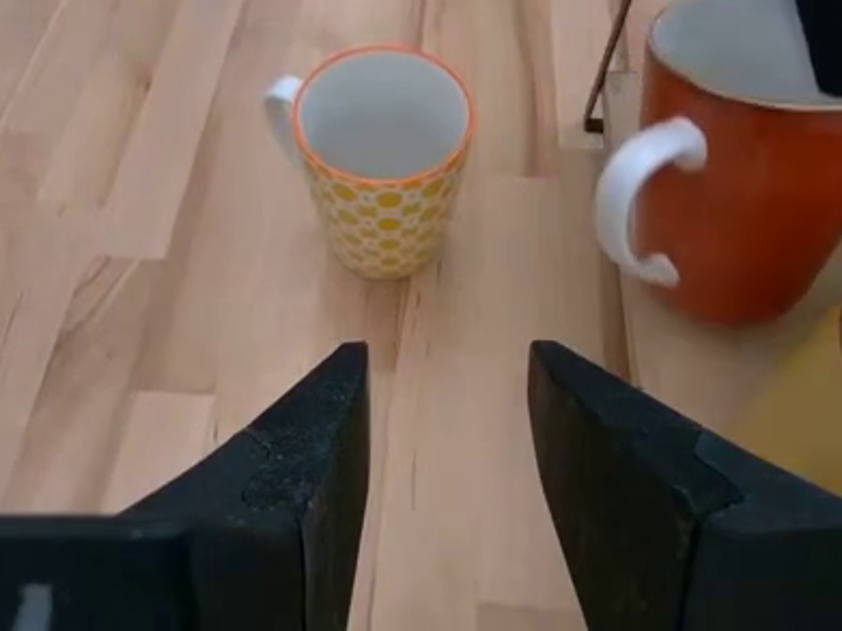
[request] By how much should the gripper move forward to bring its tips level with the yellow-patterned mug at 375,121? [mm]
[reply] ~272 millimeters
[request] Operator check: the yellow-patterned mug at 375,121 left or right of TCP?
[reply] left
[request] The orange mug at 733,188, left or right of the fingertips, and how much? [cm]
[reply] right by 11.5 centimeters
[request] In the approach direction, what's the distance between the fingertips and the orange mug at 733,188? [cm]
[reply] ~15.1 centimeters
